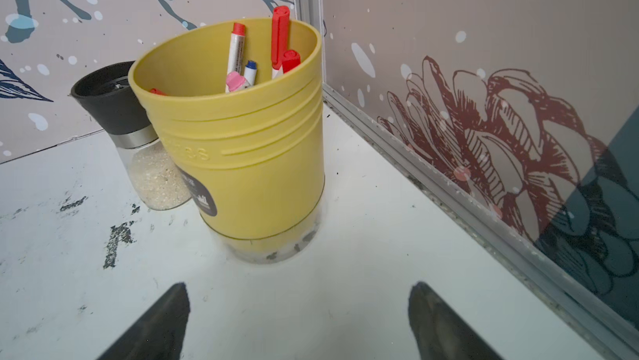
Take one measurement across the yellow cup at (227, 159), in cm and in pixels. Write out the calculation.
Real span ≈ 15.8 cm
Opposite edges: (224, 22), (229, 244)
Span in the image = √((229 − 224)² + (244 − 22)²) = 222 px
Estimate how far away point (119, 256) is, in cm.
24.3
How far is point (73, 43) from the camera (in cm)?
38.2
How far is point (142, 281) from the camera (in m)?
0.223
